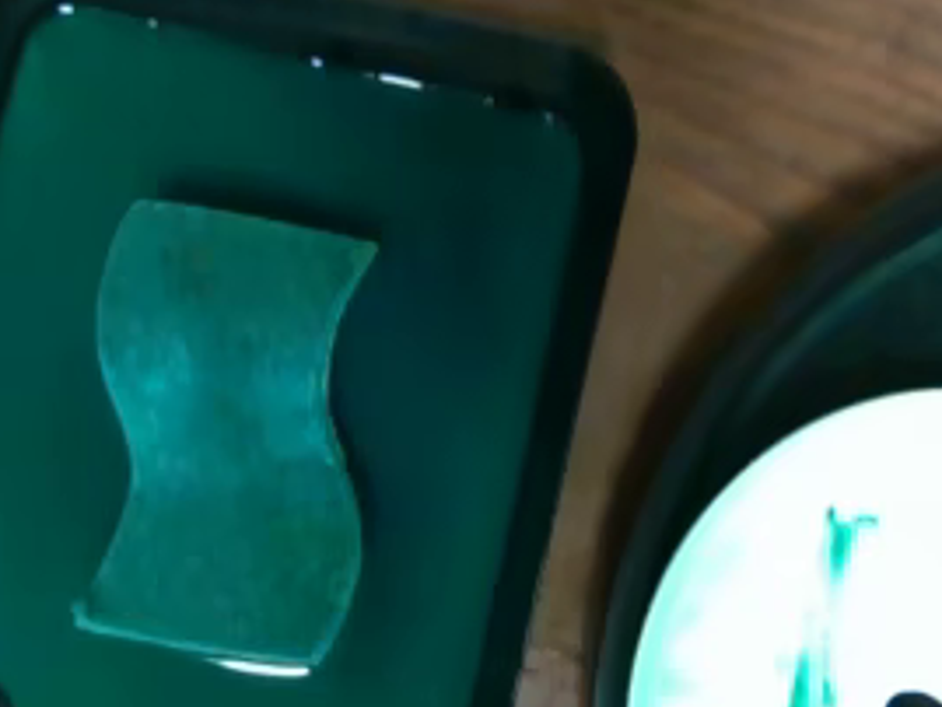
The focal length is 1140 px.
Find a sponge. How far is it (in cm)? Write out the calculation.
Pixel: (225, 432)
Edges: (212, 663), (243, 216)
Apparent size = √((243 - 212)² + (663 - 216)²) = 448 px
Actual size ≈ 11.5 cm
Distance = focal length · actual size / apparent size = 1140 · 11.5 / 448 = 29.3 cm
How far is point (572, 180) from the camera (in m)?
0.332
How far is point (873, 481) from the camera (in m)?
0.322
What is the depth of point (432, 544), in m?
0.319
